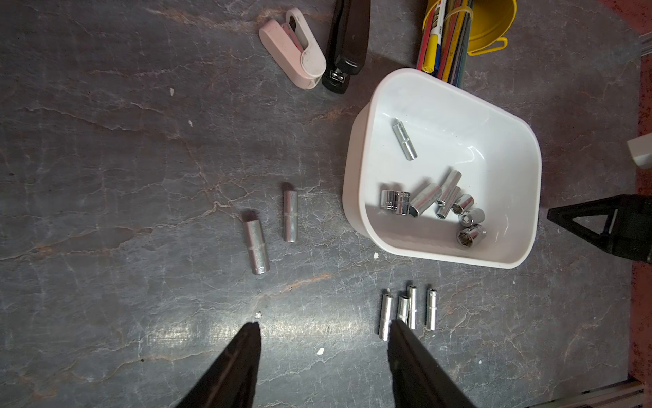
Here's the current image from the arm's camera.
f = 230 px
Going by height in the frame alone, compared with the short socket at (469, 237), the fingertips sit lower.
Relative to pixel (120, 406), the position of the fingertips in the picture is higher.
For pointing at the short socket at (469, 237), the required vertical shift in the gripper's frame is down.
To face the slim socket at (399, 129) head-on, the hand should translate 9.3 cm right and 3.6 cm up.
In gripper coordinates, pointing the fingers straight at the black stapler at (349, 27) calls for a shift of 2.5 cm right and 12.9 cm up.
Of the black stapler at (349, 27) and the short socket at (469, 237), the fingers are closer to the black stapler.
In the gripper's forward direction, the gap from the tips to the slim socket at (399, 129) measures 22.5 cm.
